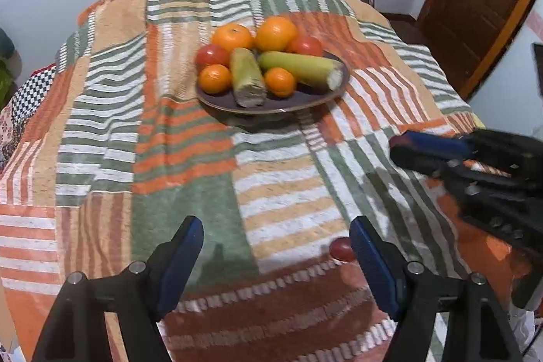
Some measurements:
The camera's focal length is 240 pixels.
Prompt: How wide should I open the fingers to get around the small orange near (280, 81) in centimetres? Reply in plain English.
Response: To fit around the small orange near (280, 81), the fingers should spread 3.6 centimeters.

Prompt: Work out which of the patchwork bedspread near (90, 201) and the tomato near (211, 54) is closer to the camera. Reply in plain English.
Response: Comparing the patchwork bedspread near (90, 201) and the tomato near (211, 54), the smaller distance from the camera belongs to the patchwork bedspread.

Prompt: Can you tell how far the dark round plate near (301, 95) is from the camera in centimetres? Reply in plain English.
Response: By my estimate, the dark round plate near (301, 95) is 26.6 centimeters from the camera.

